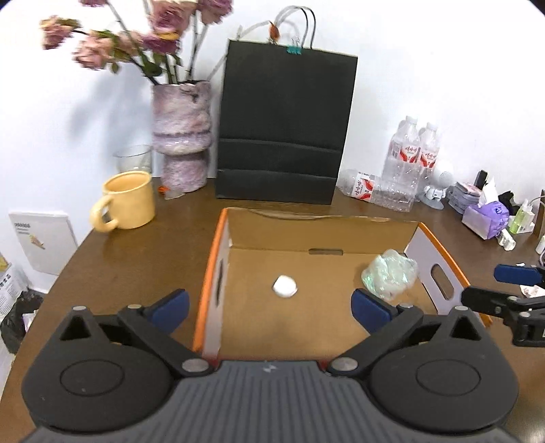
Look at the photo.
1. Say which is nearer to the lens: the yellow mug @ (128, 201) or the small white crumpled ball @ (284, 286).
Closer: the small white crumpled ball
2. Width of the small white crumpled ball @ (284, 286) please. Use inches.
Approximately 1.2 inches.
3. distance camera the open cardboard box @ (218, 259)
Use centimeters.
Roughly 28.9 centimeters.
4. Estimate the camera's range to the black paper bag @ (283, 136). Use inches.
That's 18.9 inches.
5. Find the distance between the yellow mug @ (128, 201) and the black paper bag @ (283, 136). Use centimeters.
The distance is about 31.5 centimeters.
